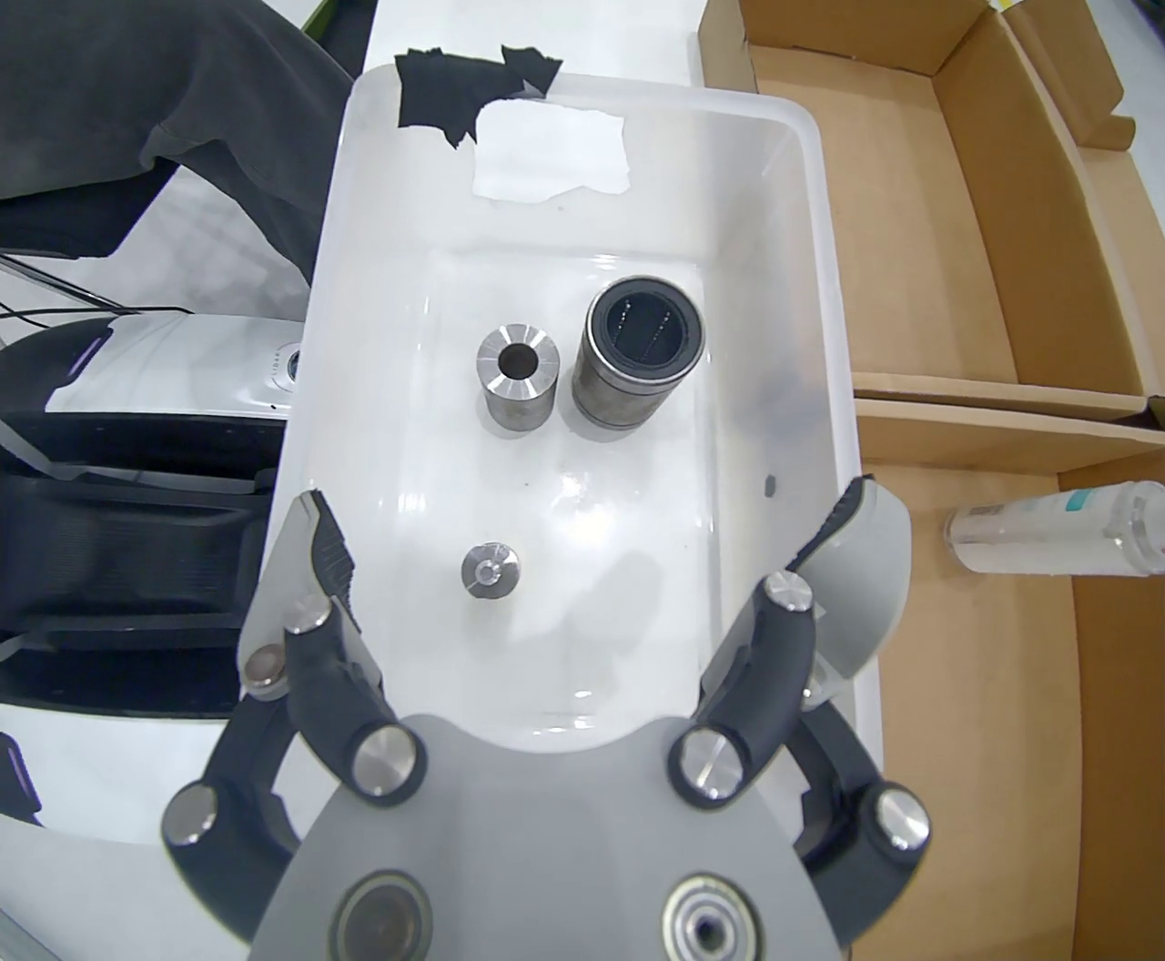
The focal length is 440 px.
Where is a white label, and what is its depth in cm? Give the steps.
Location: (546, 150)
Endpoints: (474, 151), (624, 151)
Size in the image = 624 - 474 = 150 px
Actual size ≈ 7.2 cm
Distance from the camera = focal length * actual size / size in the image = 440 * 7.2 / 150 = 21.1 cm
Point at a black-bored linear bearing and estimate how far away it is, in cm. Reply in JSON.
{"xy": [638, 349], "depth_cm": 20.3}
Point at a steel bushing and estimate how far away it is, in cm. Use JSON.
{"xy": [519, 372], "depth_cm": 20.3}
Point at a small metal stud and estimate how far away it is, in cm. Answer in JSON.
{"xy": [492, 568], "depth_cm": 20.5}
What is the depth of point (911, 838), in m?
0.060
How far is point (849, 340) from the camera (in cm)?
26.8
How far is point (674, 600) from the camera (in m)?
0.235
